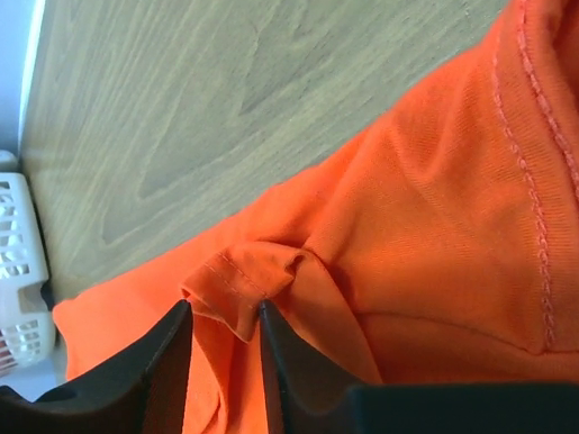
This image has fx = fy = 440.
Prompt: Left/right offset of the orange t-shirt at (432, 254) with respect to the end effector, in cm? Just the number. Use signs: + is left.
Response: -5.1

